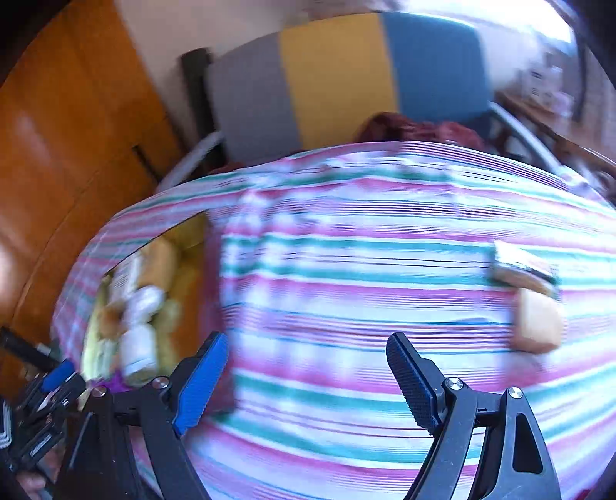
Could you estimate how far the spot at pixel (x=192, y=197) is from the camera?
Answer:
48.6 centimeters
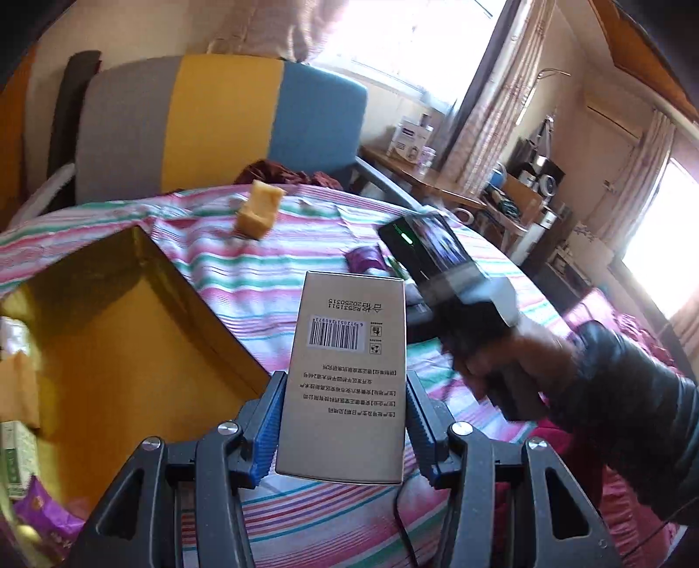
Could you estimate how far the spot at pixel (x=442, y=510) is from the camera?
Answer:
17.9 centimeters
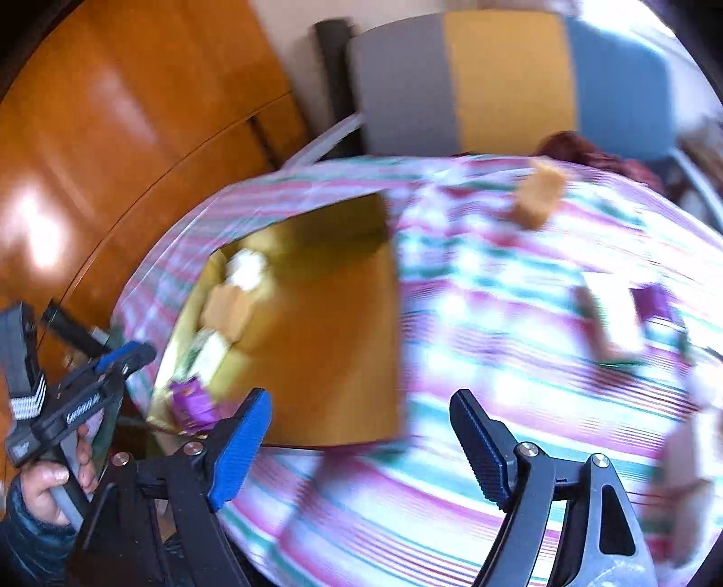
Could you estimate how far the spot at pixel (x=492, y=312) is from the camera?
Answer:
22.8 centimeters
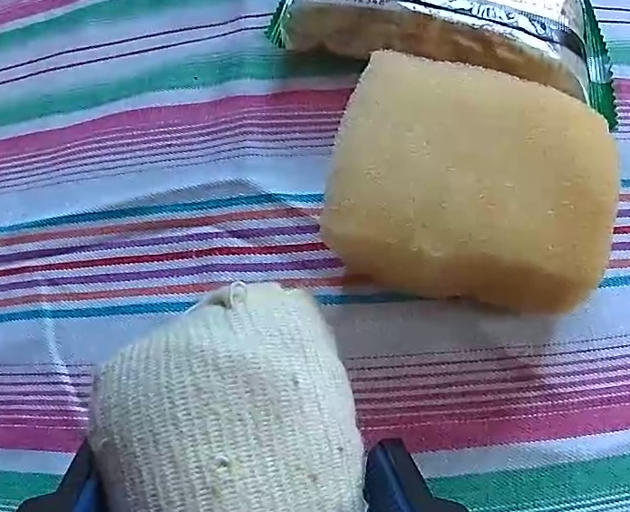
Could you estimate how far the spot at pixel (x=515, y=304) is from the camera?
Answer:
12.0 centimeters
